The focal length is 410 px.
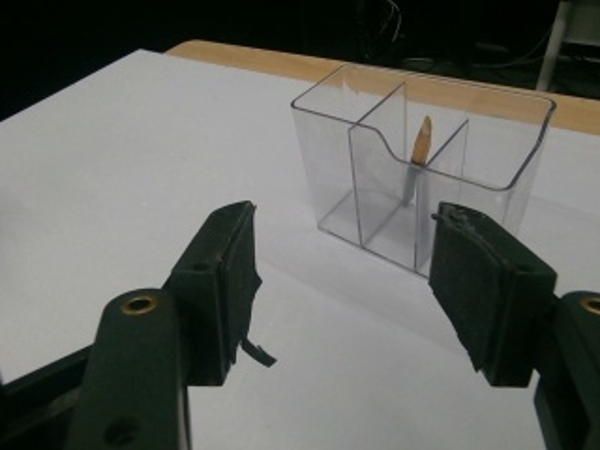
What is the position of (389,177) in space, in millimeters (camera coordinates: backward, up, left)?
(-218, 26, -48)

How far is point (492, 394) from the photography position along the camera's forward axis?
0.661 feet

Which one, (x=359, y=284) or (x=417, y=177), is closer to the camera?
(x=417, y=177)

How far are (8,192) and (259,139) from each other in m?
0.259

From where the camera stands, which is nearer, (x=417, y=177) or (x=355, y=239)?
(x=417, y=177)

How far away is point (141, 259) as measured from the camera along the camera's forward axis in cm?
31.6

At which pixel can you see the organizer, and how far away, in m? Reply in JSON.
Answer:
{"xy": [426, 169], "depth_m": 0.197}

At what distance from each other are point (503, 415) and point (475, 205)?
10.3 cm

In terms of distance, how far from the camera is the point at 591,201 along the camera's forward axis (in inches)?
10.98

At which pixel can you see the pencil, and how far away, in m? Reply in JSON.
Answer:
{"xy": [422, 143], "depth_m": 0.183}

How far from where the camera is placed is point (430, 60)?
6.291 feet

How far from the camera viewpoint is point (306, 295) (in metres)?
0.265

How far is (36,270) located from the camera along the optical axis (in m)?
0.326

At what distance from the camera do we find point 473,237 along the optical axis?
8.2 centimetres

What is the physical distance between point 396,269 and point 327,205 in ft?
0.206

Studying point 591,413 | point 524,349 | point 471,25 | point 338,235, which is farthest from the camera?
point 471,25

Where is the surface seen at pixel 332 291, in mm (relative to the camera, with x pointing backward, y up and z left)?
(-264, -43, -21)

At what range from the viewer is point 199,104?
1.600 ft

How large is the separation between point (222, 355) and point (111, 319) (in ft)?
0.068
